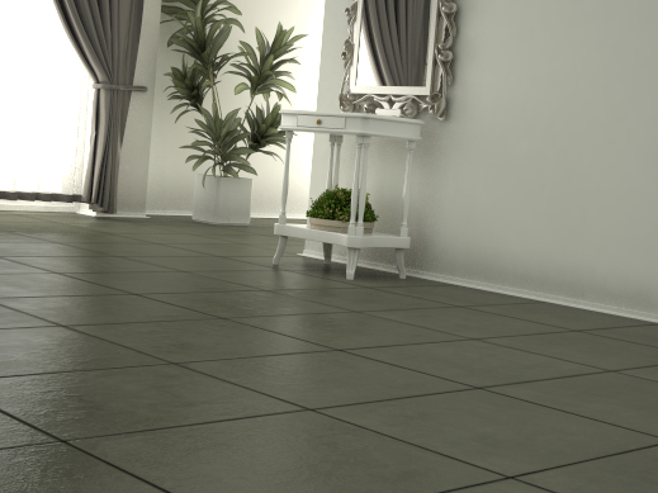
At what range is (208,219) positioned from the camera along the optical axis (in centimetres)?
848

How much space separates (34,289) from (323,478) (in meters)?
2.48

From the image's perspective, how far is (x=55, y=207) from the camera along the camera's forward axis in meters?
8.39

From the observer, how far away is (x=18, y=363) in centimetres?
296

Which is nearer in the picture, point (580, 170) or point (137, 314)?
point (137, 314)

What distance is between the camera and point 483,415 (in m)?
2.71

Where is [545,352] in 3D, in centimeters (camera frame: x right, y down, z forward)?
(72, 35, 368)

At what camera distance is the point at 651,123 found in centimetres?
471

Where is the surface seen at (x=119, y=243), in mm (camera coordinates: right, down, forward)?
(-1148, -17, 6350)

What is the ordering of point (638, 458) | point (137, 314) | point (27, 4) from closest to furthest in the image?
1. point (638, 458)
2. point (137, 314)
3. point (27, 4)

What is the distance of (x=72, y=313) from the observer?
12.5 feet

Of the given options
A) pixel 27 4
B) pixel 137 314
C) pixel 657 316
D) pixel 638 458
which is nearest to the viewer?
pixel 638 458

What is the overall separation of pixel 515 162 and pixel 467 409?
2.73m

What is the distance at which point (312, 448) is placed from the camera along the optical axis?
2.31 metres

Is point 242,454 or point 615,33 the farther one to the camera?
point 615,33

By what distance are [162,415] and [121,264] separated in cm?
293

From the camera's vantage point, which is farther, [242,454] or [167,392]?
[167,392]

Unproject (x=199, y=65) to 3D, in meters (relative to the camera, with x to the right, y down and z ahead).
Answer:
(-0.94, -1.32, 8.25)

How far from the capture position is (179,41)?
8272 millimetres

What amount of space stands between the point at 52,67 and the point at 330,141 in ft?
9.19

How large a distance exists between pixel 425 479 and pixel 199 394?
777mm

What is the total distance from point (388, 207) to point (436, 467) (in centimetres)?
380

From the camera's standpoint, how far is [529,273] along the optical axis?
5.23 metres
